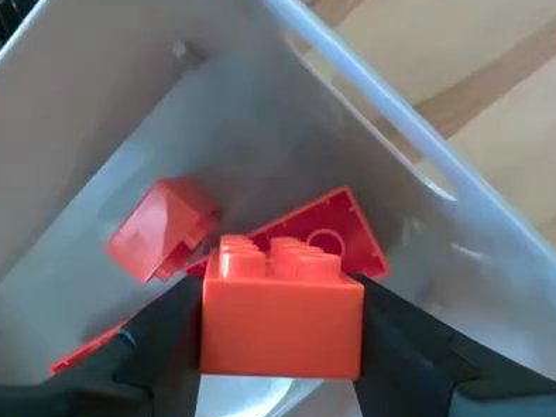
what is distance of the red block @ x=282, y=304 to the camera

3 in

